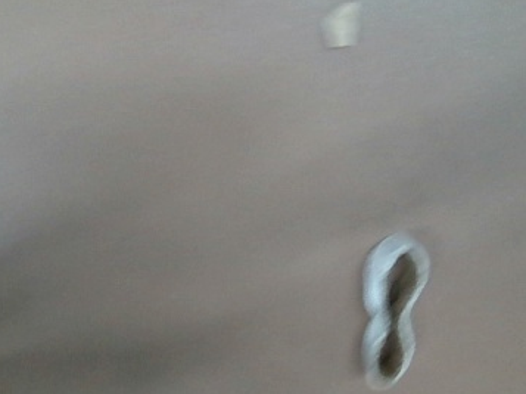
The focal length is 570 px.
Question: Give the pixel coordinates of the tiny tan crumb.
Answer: [342, 25]

